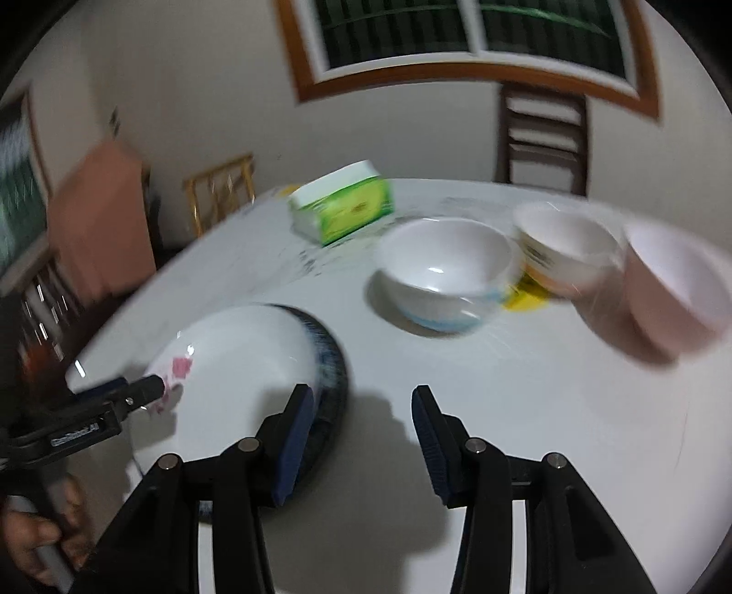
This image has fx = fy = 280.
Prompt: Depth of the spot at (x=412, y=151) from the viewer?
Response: 964 mm.

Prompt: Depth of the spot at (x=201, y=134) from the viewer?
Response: 1180 mm.

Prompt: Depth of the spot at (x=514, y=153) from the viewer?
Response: 790 mm.

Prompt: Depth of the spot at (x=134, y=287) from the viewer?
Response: 1606 mm.

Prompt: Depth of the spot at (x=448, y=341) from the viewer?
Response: 225 mm.

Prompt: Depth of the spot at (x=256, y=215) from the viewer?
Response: 565 mm.

